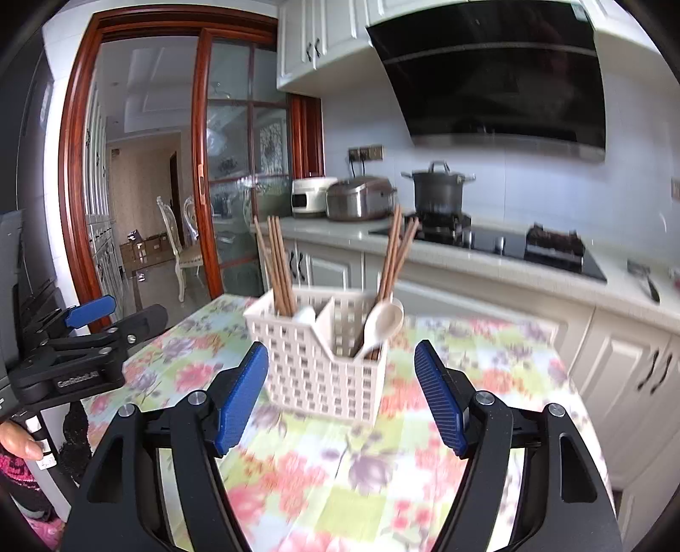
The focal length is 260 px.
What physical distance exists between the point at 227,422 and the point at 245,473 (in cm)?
23.3

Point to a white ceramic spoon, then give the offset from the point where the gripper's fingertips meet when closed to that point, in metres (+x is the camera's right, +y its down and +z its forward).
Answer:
(380, 324), offset (0.040, 0.010, 0.143)

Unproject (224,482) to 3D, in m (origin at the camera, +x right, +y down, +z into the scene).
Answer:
(-0.128, 0.221, 0.202)

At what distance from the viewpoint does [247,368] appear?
99 millimetres

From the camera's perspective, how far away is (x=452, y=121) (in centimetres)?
89.3

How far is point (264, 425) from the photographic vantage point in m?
0.289

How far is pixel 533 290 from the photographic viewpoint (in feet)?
1.709

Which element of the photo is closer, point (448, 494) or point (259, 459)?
point (448, 494)

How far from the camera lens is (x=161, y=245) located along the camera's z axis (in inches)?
187.81

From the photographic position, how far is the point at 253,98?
4.265 feet

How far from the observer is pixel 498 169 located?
94.3cm

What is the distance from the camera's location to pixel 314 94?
1415mm

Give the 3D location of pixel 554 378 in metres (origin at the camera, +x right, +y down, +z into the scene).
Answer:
(0.352, 0.162, 0.305)

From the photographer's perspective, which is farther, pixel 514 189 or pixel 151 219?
pixel 151 219

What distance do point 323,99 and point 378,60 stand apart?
687 millimetres

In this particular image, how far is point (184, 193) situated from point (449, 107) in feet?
15.791

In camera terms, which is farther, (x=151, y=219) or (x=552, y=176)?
(x=151, y=219)

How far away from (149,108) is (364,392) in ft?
16.139
